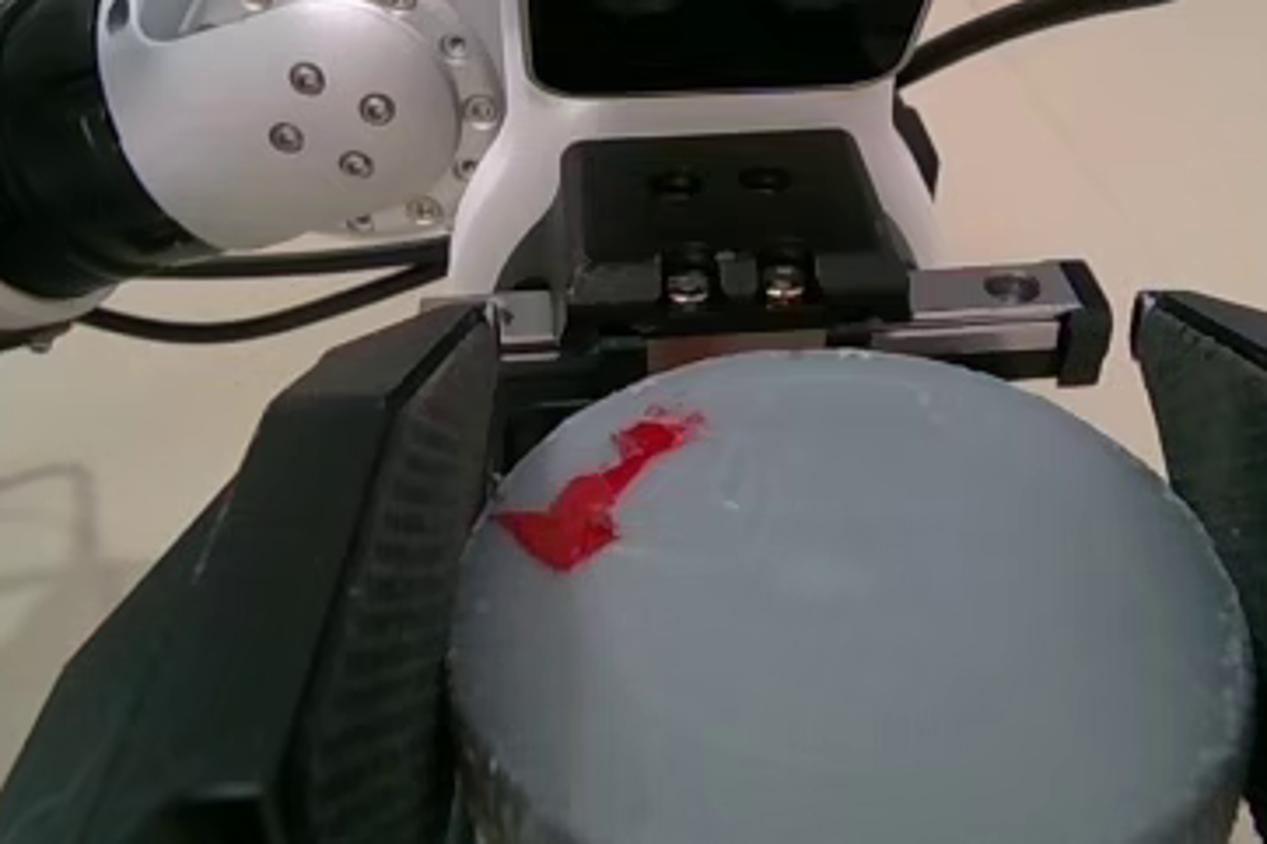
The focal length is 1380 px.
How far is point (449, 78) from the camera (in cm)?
23.5
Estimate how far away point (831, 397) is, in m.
0.096
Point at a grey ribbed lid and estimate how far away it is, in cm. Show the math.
Pixel: (859, 754)
Edges: (456, 698), (1247, 698)
Size in pixels = 1247 - 456 = 791 px
Actual size: about 4.4 cm
Depth = focal length * actual size / size in pixels = 1380 * 4.4 / 791 = 7.7 cm
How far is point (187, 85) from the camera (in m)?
0.232
